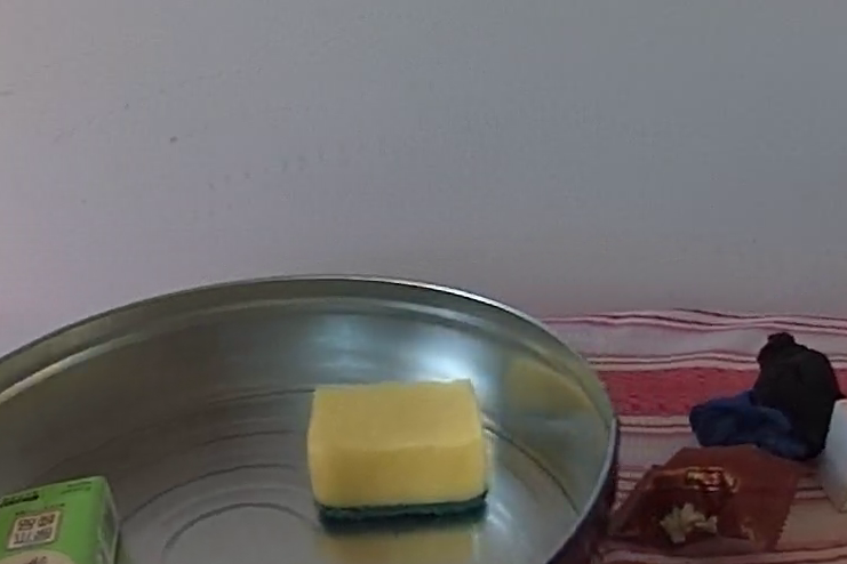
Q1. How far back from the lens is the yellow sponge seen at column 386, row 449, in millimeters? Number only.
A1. 257

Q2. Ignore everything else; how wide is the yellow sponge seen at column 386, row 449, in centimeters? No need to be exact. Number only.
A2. 7

